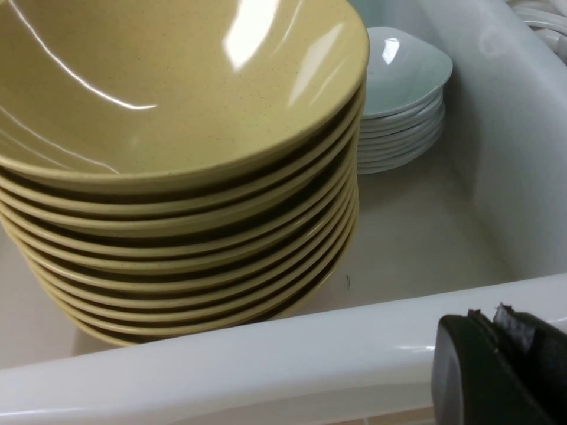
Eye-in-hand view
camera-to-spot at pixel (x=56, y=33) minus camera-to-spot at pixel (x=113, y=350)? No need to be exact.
10 centimetres
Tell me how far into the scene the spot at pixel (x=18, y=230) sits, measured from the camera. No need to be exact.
26 centimetres
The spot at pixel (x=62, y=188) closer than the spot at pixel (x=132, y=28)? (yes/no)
yes
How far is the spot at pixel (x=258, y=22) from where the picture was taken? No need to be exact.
35 centimetres
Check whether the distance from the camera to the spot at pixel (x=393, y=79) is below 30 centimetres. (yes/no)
no
